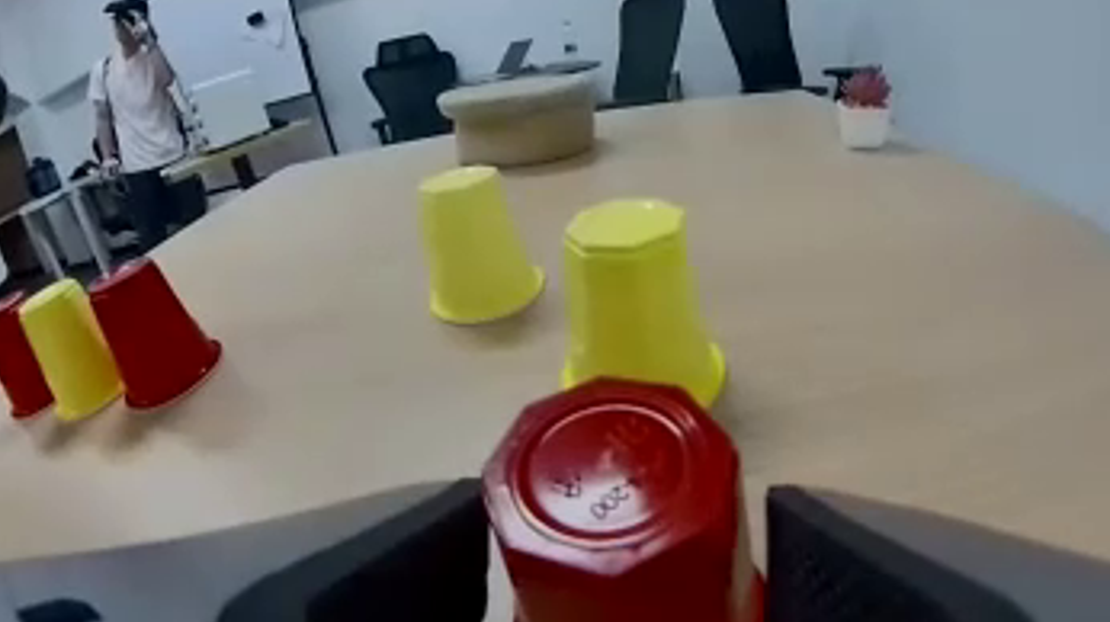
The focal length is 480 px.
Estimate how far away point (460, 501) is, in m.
0.084
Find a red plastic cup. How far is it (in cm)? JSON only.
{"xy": [614, 501], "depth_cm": 7.4}
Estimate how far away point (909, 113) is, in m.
1.755
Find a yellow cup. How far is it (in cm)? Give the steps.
Location: (633, 319)
Edge pixels: (567, 298), (699, 301)
Span in the image = √((699 − 567)² + (301 − 298)²) = 132 px
Real span ≈ 5.0 cm
Distance from the camera = focal length × real span ÷ span in the image = 480 × 5.0 ÷ 132 = 18.2 cm
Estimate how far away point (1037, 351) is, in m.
0.193
